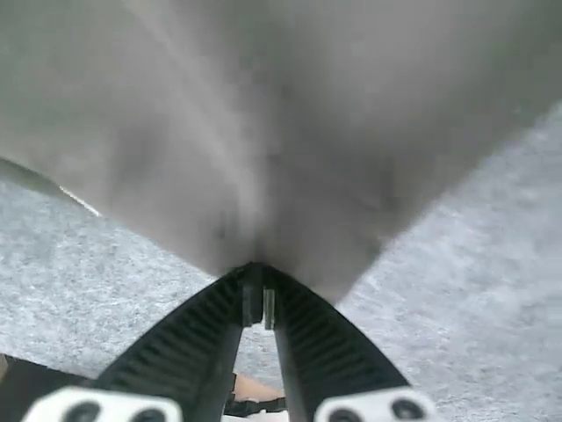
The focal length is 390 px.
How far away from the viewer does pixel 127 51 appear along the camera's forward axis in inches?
4.36

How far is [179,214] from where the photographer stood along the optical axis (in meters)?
0.146

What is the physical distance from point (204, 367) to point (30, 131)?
0.094 meters

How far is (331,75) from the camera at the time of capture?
11.4cm

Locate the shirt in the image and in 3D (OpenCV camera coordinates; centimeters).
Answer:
[264,132], at (-0.8, -2.5, 12.3)

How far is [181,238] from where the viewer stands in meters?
0.153

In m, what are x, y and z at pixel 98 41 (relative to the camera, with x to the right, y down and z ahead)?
(-0.052, -0.046, 0.109)

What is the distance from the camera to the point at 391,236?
5.89 inches

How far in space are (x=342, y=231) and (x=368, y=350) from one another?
0.056 m

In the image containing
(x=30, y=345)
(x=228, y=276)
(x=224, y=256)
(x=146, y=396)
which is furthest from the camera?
(x=30, y=345)

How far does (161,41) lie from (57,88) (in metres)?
0.036

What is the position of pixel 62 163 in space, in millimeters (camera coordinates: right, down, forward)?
(-75, -16, 132)

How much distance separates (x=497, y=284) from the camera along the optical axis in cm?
16.5

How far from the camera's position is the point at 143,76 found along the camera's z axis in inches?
4.53

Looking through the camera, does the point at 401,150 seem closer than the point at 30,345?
Yes

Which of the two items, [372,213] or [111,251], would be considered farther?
[111,251]

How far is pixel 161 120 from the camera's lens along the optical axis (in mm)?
124

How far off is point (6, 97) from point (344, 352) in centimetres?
12.1
